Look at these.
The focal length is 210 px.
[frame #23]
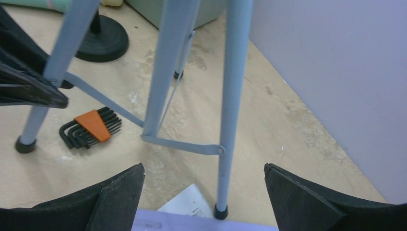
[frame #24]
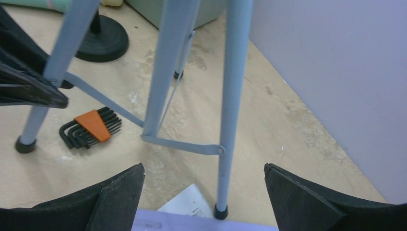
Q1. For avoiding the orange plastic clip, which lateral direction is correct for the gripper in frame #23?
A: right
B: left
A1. A

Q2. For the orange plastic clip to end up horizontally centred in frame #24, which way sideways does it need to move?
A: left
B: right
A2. B

